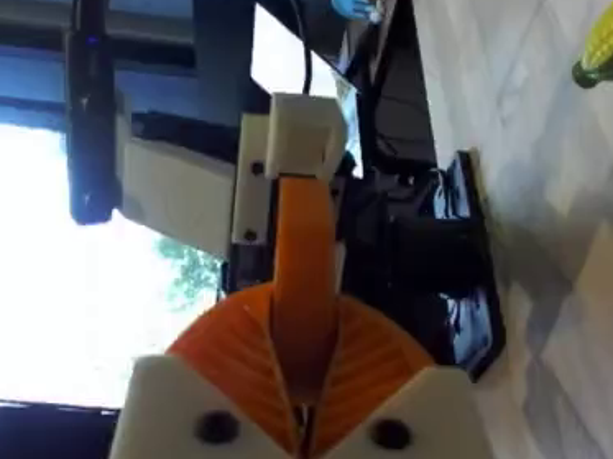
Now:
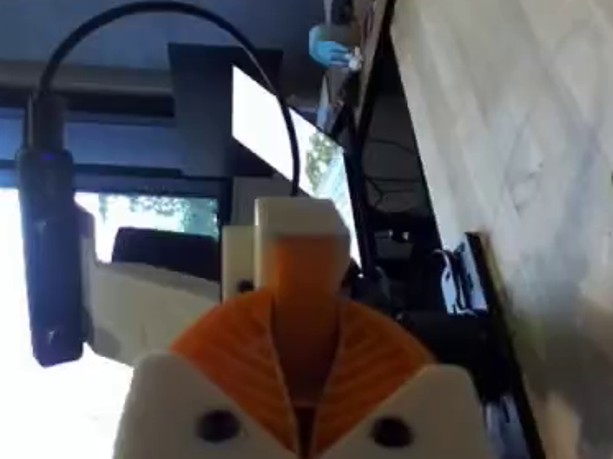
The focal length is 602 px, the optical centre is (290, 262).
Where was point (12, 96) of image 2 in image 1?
[35, 36]
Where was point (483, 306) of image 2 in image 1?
[467, 213]
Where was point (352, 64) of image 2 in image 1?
[373, 17]
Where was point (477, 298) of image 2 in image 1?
[462, 207]
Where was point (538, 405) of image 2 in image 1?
[504, 295]
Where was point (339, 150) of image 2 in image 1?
[352, 89]
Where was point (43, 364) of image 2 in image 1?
[79, 223]
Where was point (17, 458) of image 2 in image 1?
[27, 386]
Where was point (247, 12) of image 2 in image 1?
out of view
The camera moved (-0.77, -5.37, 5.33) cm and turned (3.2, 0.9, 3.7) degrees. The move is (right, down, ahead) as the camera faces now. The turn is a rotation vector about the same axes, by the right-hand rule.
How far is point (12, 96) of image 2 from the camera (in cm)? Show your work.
Match in image 1: (35, 36)
Lens distortion: small
Without the rotation = (35, 36) rotated by (-3.2, -0.9, -3.7) degrees = (16, 89)
Parallax in y = 89 - 96 = -7 px, too small to triangulate
Depth by eye ≈ 333.8 cm
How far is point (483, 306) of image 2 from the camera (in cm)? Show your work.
Match in image 1: (467, 213)
Lens distortion: small
Without the rotation = (467, 213) rotated by (-3.2, -0.9, -3.7) degrees = (454, 236)
Parallax in y = 236 - 306 = -70 px
Pixels from centre = 236 - 262 = -26 px
Depth = (focal length × move down - pixels from centre × move ahead) / parallax = (602 × (-5.37) - (-26) × 5.33) / (-70) = (-3232.74 - (-138.58)) / (-70) = -3094.16 / (-70) = 44.2 cm
